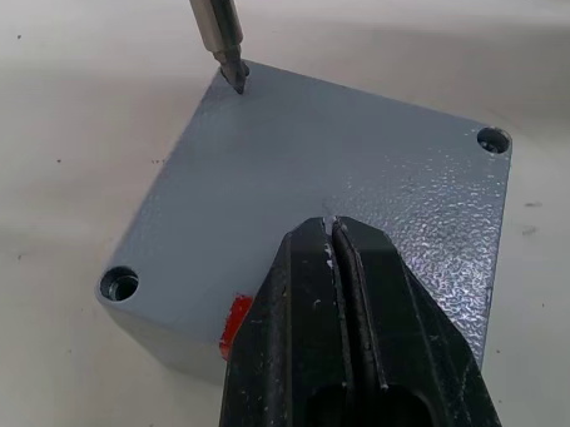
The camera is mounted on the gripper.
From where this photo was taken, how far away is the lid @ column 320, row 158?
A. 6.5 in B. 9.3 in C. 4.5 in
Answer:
C
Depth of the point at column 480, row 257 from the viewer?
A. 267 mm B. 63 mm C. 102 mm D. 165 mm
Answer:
C
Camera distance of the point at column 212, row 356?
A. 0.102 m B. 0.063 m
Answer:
A
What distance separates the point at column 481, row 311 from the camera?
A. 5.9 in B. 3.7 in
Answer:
B
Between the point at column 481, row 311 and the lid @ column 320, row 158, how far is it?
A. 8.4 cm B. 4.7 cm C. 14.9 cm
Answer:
B
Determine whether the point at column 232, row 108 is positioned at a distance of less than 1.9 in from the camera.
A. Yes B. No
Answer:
B
